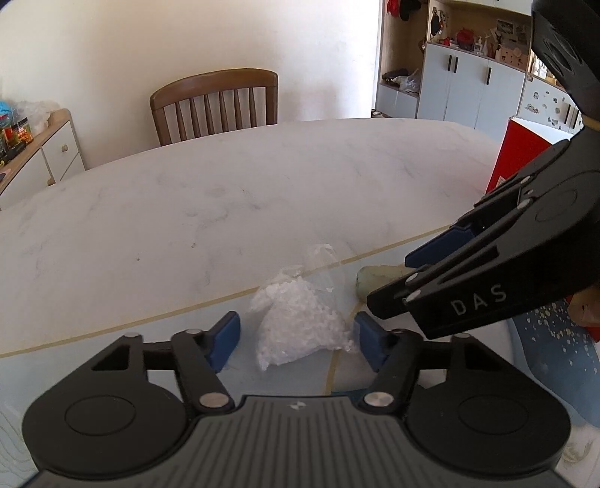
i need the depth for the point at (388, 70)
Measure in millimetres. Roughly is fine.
About 2434 millimeters

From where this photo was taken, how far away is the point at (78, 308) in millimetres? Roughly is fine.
About 161 millimeters

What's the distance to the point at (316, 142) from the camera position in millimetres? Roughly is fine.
About 357 millimeters

